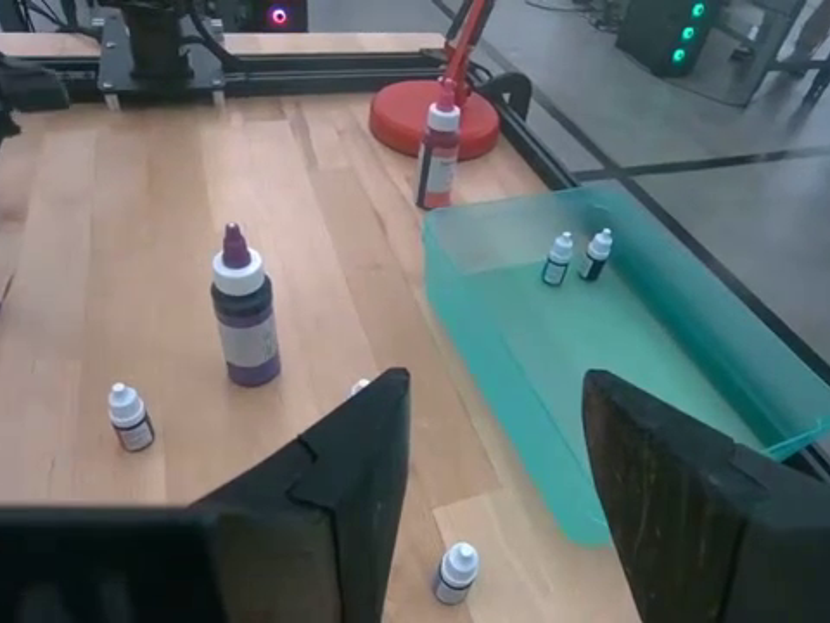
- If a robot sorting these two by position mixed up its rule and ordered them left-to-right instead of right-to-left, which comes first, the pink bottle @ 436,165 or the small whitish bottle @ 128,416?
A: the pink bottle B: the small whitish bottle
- B
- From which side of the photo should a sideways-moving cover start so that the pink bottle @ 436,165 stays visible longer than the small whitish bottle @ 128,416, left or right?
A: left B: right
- A
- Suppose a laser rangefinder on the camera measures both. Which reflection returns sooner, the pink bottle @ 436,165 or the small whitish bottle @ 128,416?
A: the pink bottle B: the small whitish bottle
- B
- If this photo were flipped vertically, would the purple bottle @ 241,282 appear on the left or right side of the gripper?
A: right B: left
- B
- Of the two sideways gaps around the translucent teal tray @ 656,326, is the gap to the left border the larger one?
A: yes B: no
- A
